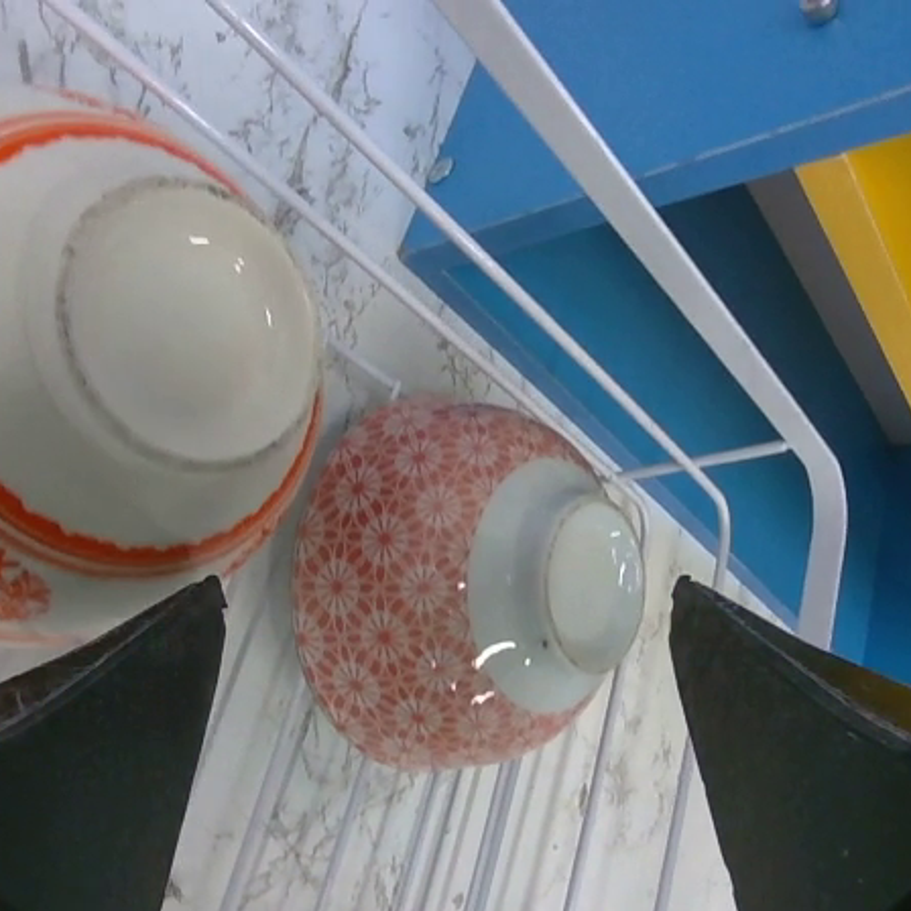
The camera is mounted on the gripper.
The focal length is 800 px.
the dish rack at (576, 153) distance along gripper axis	72 mm
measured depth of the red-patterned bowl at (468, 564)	196 mm
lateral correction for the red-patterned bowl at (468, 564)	right 6 mm
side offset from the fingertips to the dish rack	right 27 mm
